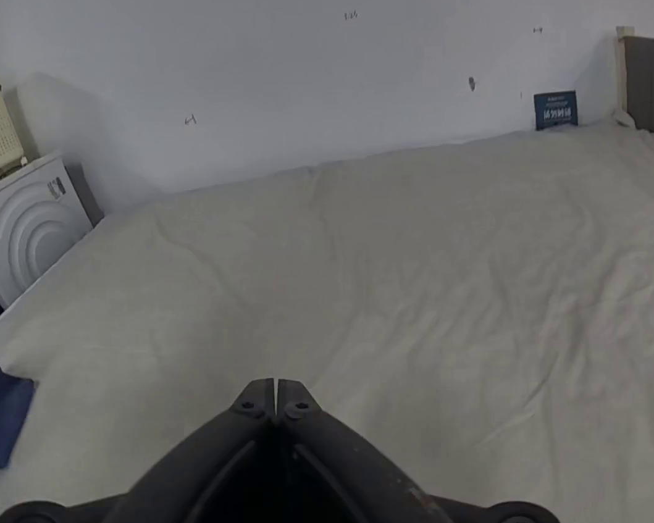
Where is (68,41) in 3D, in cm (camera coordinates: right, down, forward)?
(-102.8, -88.4, 95.7)

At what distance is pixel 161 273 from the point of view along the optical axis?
705 millimetres

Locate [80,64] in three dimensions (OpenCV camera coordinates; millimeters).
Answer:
(-979, -788, 1016)

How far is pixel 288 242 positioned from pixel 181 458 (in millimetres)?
646

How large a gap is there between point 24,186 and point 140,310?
2.945 ft

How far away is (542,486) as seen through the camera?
24.5 cm

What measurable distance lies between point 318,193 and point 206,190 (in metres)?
0.478

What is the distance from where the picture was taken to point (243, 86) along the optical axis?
1058 mm

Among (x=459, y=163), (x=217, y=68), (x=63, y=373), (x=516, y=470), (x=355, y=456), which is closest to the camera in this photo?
(x=355, y=456)

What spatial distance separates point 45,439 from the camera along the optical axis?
363mm

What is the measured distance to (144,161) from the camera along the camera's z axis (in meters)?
1.246

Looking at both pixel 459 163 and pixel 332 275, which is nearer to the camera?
pixel 332 275

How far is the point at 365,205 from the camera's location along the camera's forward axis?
2.564ft

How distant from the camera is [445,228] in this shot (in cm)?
62.6

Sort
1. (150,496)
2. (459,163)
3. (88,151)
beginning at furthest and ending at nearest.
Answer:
(88,151), (459,163), (150,496)

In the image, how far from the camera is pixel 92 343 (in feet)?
1.771

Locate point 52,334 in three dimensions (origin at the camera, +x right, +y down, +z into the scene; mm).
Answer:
(-577, 171, 584)

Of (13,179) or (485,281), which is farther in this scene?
(13,179)

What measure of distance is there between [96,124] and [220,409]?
1.356 metres

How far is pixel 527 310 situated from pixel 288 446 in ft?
1.426

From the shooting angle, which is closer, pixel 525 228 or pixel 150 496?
pixel 150 496

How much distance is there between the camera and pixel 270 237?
74.4 cm

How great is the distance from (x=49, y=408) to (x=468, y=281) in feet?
2.254
